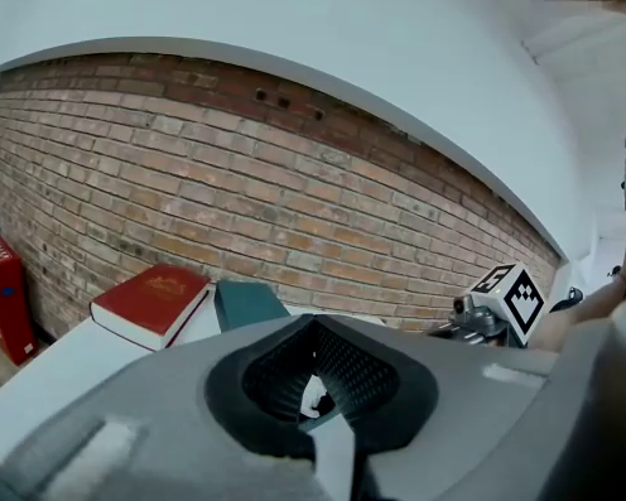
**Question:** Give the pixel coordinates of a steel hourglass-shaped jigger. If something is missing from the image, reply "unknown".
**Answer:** unknown

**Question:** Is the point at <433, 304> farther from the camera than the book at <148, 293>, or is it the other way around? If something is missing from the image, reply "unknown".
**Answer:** point at <433, 304>

